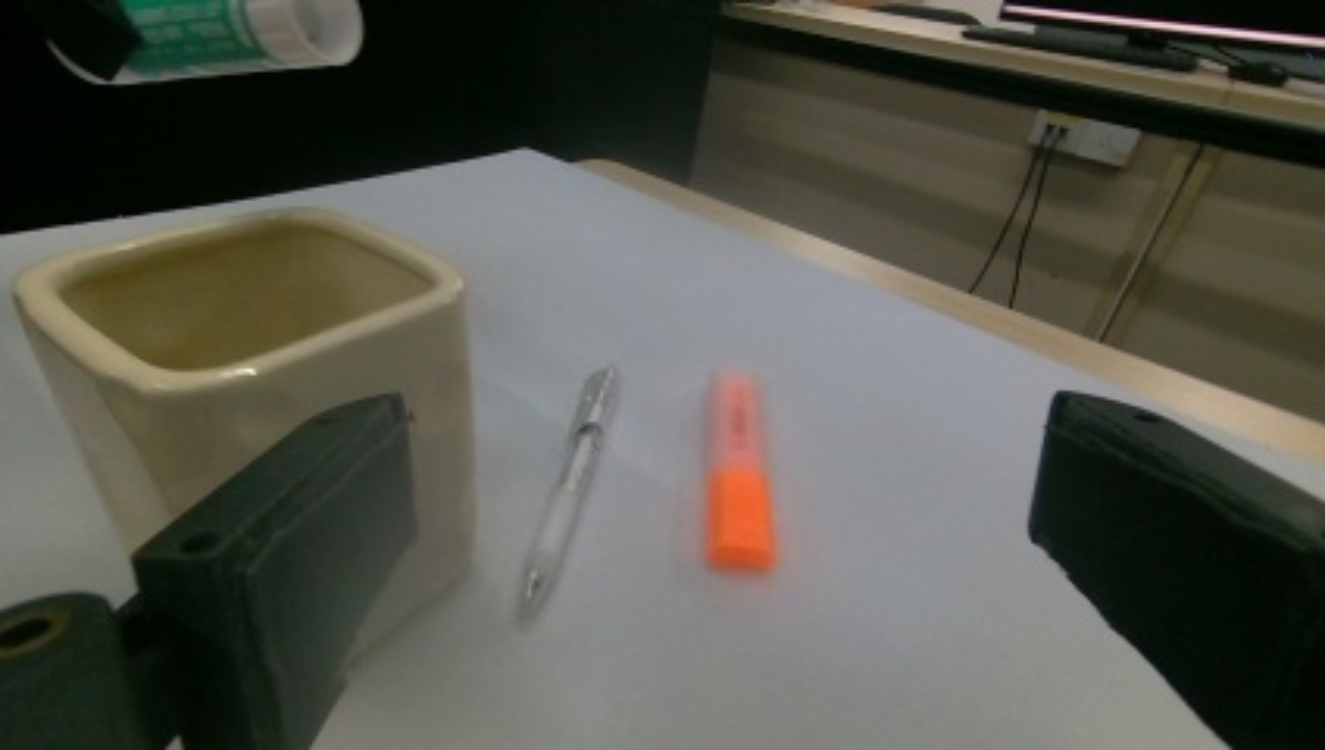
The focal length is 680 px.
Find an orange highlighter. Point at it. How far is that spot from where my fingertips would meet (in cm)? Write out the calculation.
Where the fingertips would meet: pixel (714, 426), depth ≈ 11.2 cm
Orange highlighter: pixel (742, 545), depth ≈ 23.9 cm
Ahead = object depth − fingertip depth = 23.9 − 11.2 = 12.7 cm
Right of the fingertips ≈ 2.0 cm
Down from the fingertips ≈ 5.1 cm
Straight-line distance = √(ahead² + right² + down²) = √(12.7² + 2.0² + 5.1²) = 13.8 cm
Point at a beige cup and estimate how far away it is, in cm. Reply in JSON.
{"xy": [214, 329], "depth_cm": 19.9}
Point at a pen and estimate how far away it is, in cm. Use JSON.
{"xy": [545, 557], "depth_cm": 23.0}
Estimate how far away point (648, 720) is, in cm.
19.5
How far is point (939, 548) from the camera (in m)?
0.263
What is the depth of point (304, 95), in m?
0.761
